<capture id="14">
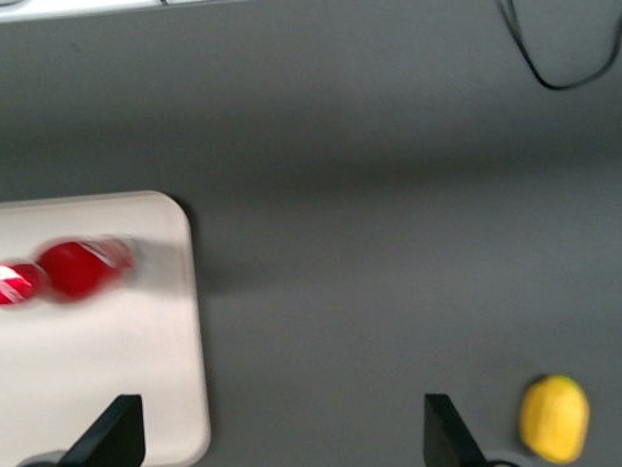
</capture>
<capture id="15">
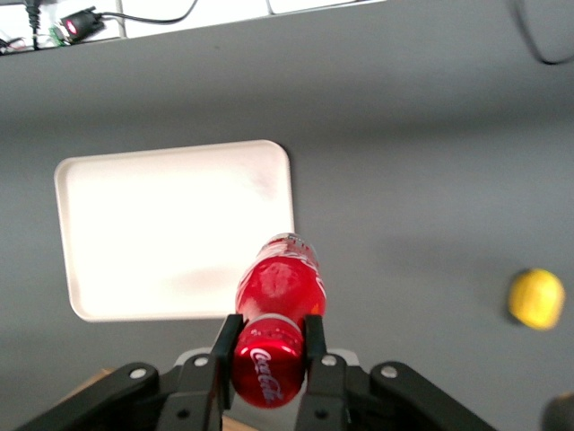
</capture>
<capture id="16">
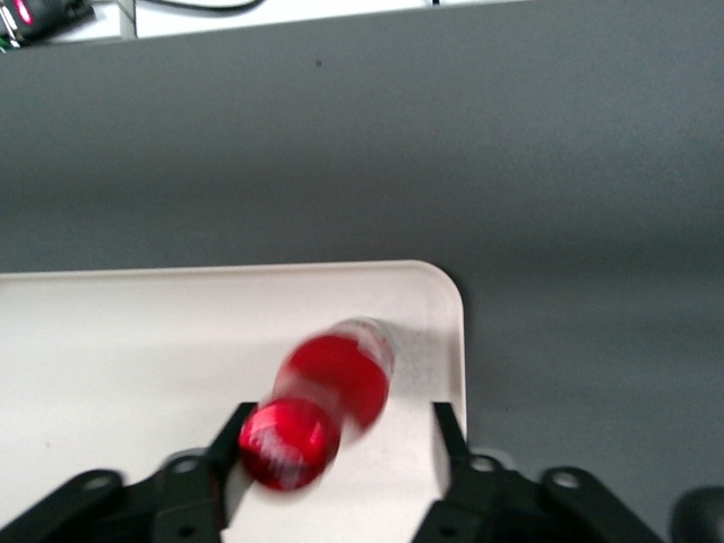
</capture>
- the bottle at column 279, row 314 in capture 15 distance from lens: 133mm.
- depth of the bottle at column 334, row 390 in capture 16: 157mm.
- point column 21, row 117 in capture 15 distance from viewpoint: 541mm.
